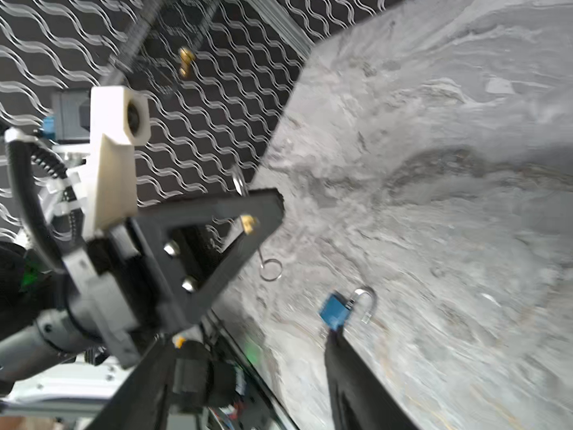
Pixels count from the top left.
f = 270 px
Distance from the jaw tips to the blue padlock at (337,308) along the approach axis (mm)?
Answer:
205
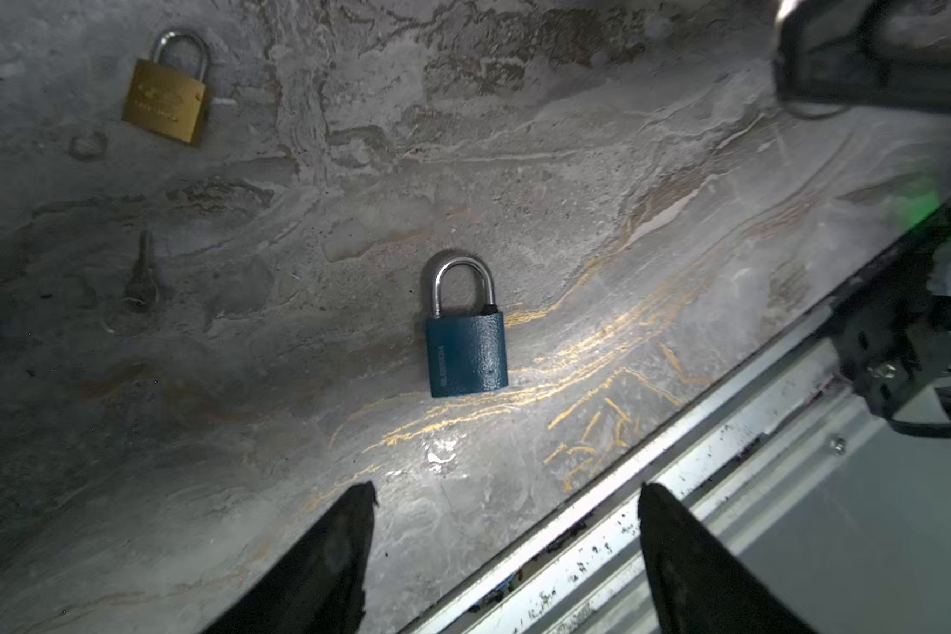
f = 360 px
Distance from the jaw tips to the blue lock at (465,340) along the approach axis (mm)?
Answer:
83
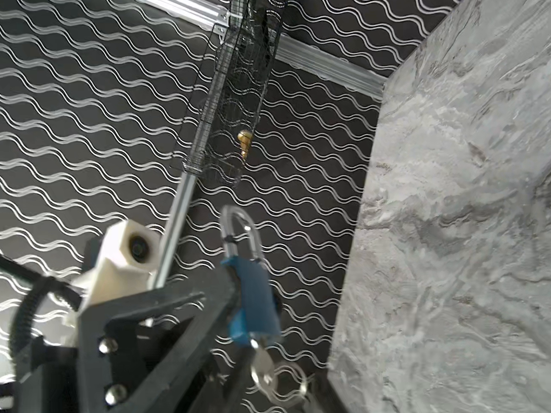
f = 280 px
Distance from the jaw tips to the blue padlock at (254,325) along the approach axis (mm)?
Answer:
27
